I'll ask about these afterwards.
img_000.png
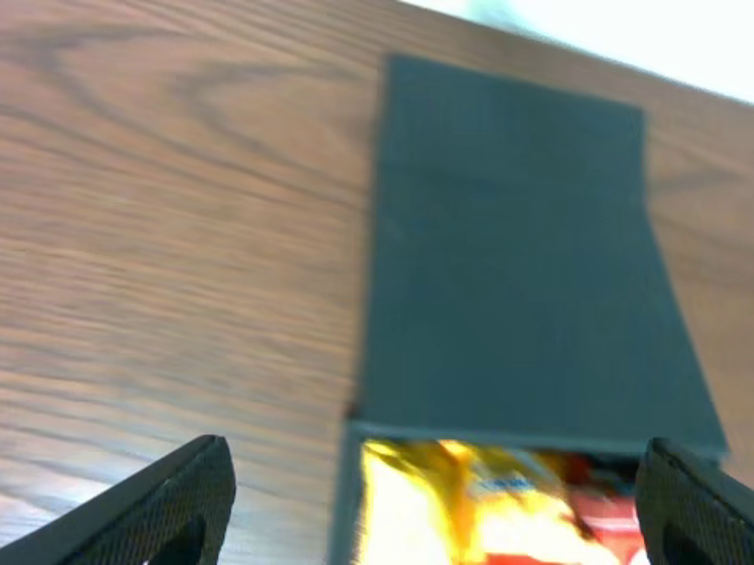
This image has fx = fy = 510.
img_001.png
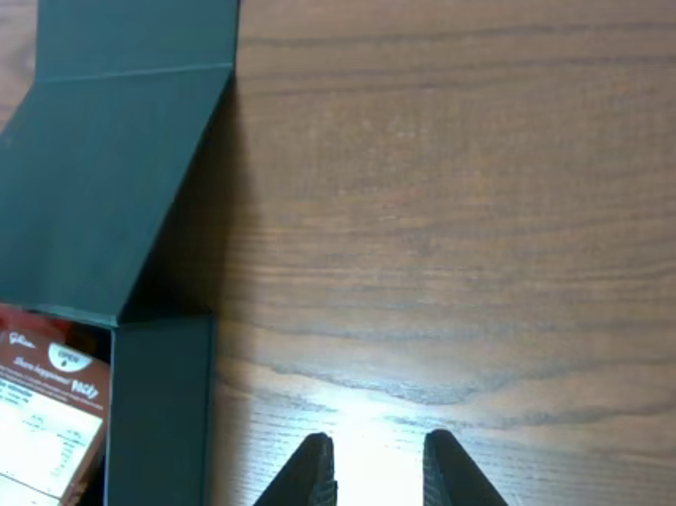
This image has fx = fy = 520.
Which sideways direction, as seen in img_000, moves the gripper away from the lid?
Left.
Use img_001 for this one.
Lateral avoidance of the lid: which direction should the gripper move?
Right.
